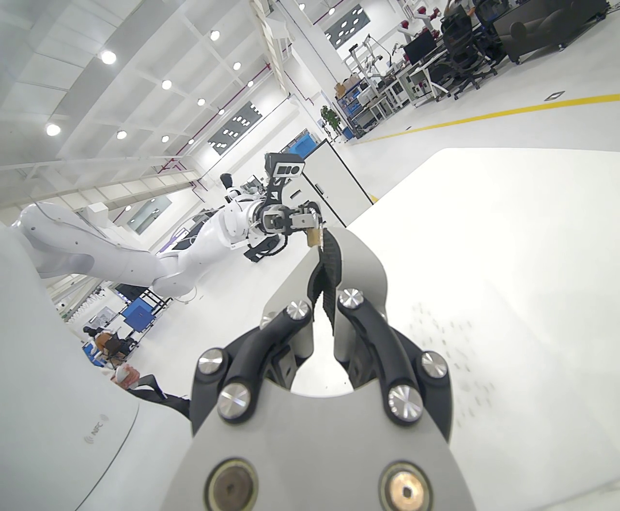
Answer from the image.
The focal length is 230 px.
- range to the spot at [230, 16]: 408.1 centimeters
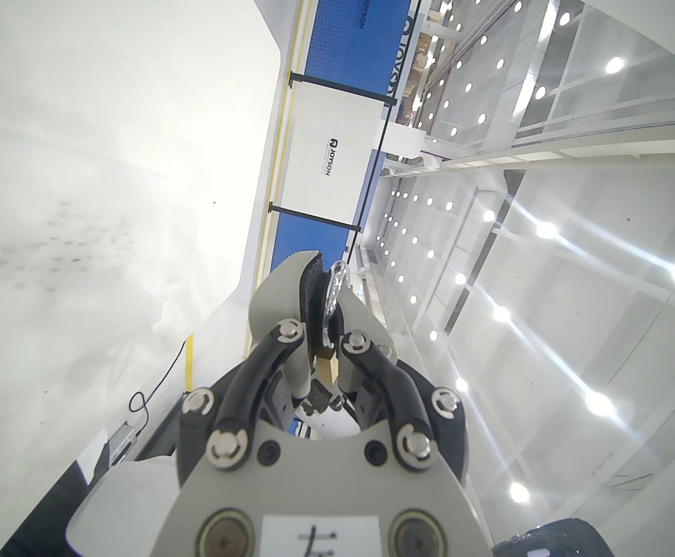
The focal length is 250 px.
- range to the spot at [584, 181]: 544.1 centimeters
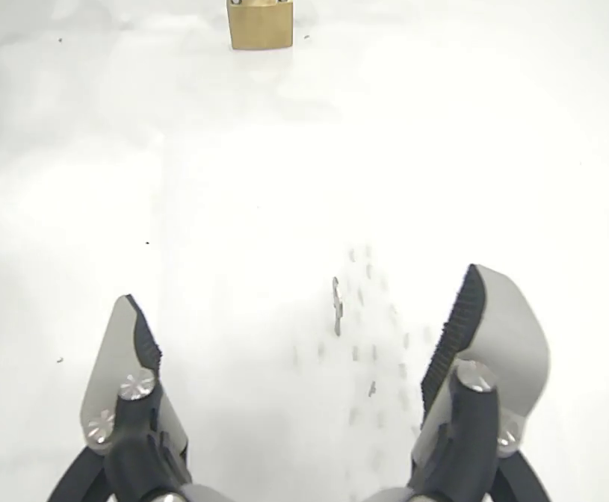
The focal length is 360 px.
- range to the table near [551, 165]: 24.2 centimeters
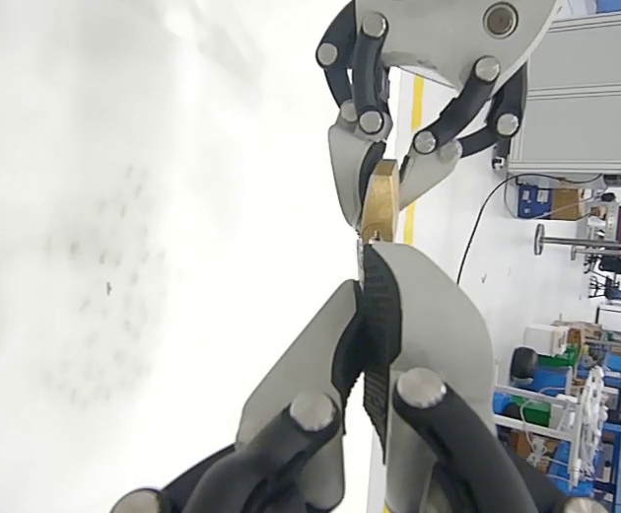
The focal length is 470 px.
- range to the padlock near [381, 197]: 17.7 centimeters
